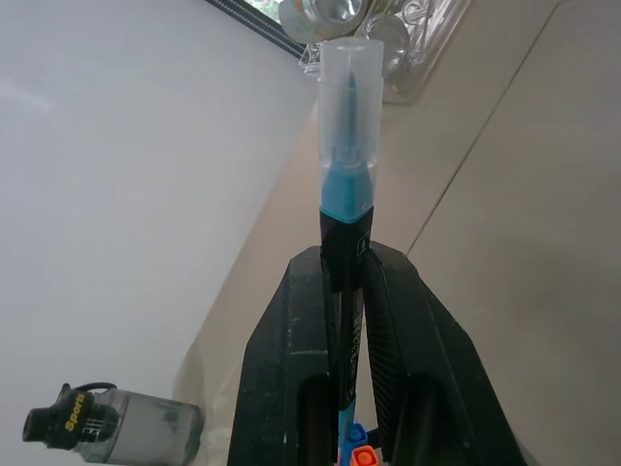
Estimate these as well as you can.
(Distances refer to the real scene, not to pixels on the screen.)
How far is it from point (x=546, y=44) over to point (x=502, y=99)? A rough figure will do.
0.04 m.

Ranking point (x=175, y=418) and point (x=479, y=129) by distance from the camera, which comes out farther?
Point (x=175, y=418).

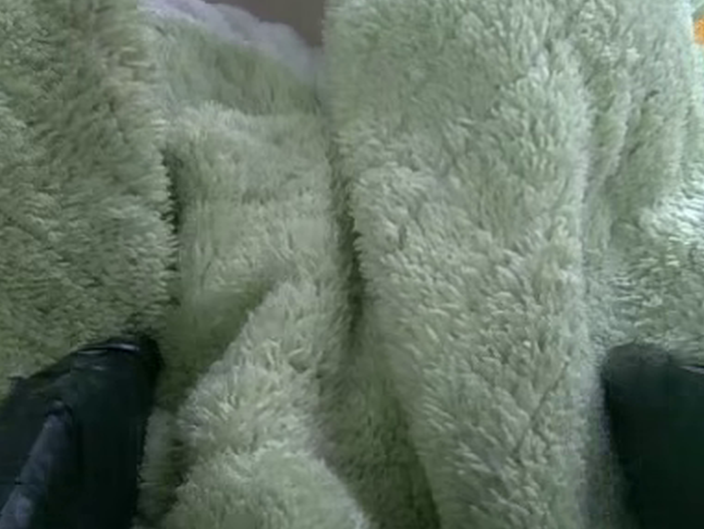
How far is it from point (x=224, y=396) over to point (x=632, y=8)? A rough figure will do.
0.08 m.

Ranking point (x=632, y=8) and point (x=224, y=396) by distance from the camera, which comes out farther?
Point (x=632, y=8).

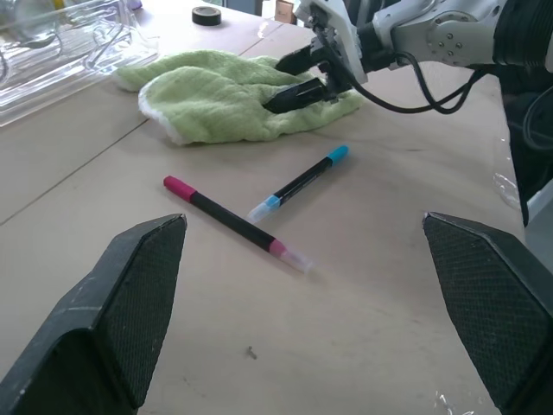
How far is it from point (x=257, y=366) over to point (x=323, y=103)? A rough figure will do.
0.29 m.

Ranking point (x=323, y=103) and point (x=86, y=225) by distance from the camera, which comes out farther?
Point (x=323, y=103).

